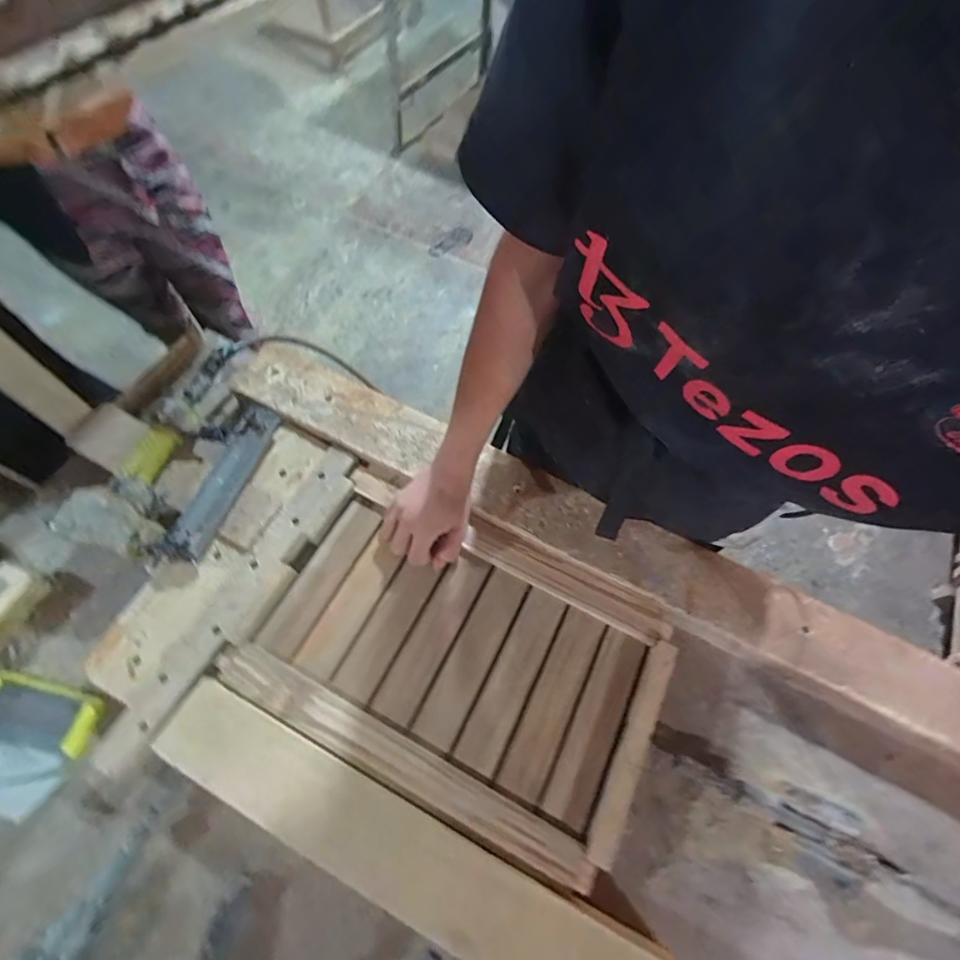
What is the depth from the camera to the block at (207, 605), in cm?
56.2
